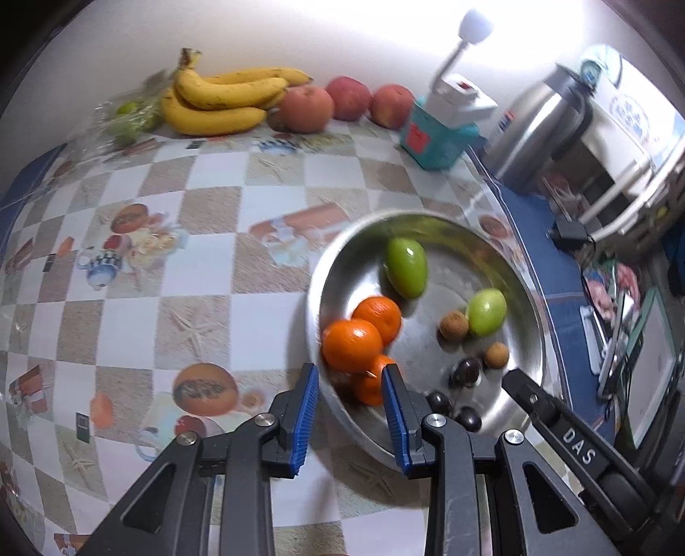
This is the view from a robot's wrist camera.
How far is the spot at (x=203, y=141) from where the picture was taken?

25.5 centimetres

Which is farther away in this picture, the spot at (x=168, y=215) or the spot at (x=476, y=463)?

The spot at (x=168, y=215)

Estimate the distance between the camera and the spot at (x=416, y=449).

6.7 centimetres

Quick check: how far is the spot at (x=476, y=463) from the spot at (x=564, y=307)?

36.1 centimetres

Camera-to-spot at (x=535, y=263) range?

30.4 centimetres

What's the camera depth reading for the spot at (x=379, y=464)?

16.8 centimetres

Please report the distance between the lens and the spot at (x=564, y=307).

28.8 centimetres

